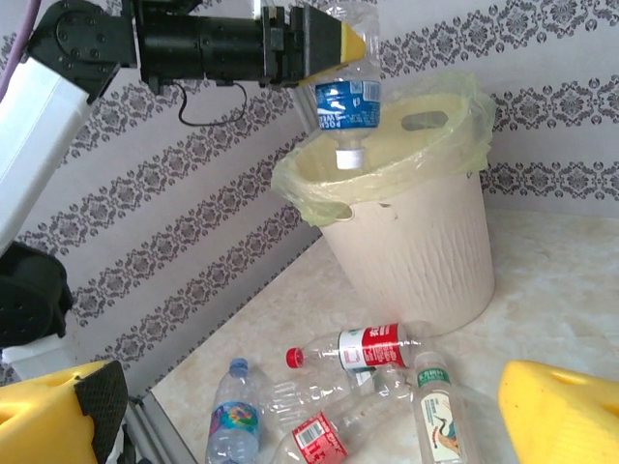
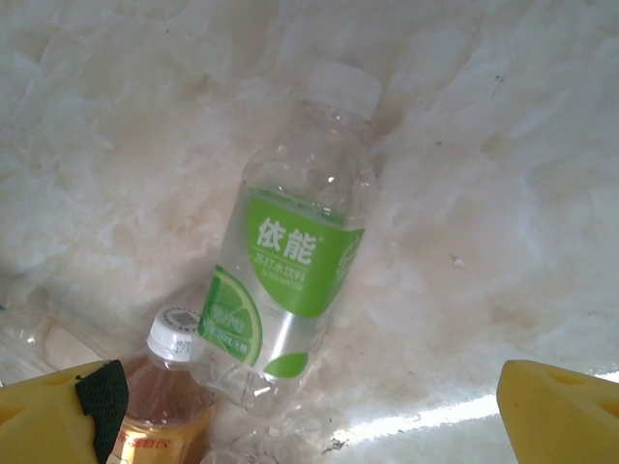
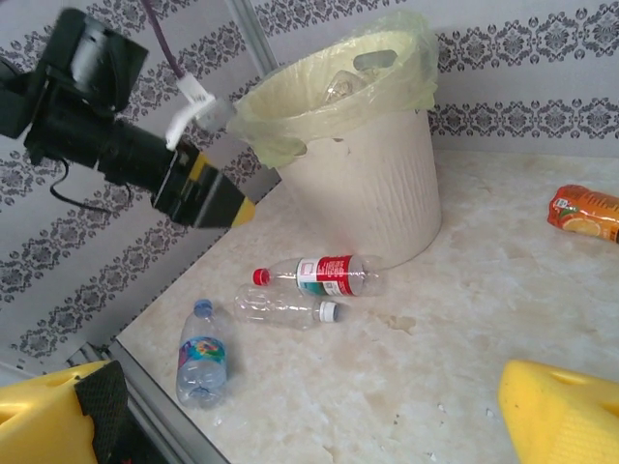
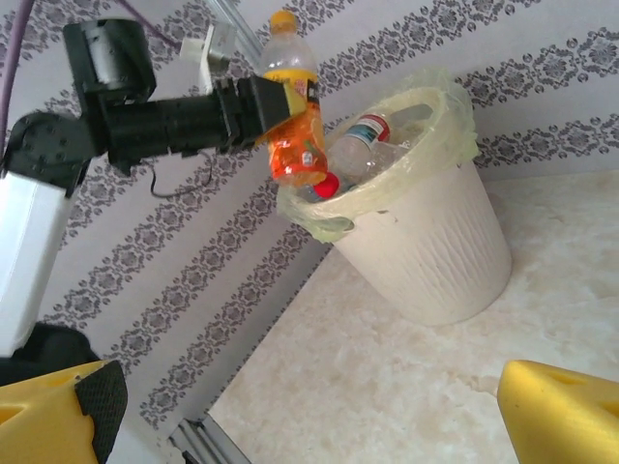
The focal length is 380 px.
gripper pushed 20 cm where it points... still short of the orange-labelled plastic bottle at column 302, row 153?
yep

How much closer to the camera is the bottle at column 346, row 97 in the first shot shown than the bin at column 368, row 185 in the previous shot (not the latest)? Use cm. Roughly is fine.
14 cm

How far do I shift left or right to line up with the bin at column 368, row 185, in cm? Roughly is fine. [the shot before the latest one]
8 cm right

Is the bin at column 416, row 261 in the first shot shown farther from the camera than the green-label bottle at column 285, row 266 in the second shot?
yep

